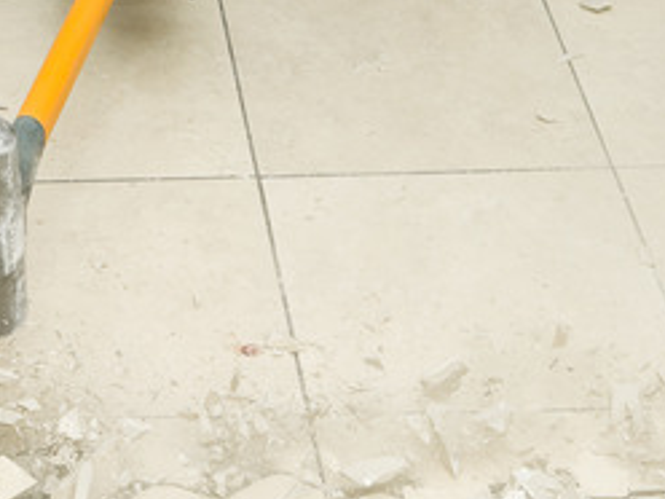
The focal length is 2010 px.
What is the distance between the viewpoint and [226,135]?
218 centimetres

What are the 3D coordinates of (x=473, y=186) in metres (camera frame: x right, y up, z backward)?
(0.15, 0.07, -2.13)

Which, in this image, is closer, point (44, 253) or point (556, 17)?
point (44, 253)

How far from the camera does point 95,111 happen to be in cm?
221

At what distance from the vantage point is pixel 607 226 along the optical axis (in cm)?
208

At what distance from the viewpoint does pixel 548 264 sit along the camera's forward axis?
2.02 meters

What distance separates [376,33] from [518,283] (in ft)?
1.59

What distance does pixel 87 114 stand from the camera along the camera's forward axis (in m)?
2.20

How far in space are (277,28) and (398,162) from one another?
298mm

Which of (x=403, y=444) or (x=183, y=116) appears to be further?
(x=183, y=116)

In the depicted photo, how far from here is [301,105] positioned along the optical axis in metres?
2.24

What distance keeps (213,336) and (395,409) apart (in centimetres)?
19

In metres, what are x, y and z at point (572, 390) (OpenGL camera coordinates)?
(0.22, -0.13, -1.86)

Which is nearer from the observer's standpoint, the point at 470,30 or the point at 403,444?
the point at 403,444

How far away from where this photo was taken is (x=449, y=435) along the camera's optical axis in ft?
5.89

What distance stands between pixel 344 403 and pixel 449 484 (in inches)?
5.1

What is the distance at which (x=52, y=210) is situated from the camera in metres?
2.05

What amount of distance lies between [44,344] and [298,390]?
0.79 ft

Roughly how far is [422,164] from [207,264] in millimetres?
289

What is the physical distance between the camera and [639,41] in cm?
238

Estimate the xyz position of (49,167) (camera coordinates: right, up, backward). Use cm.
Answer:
(-30, 9, -212)
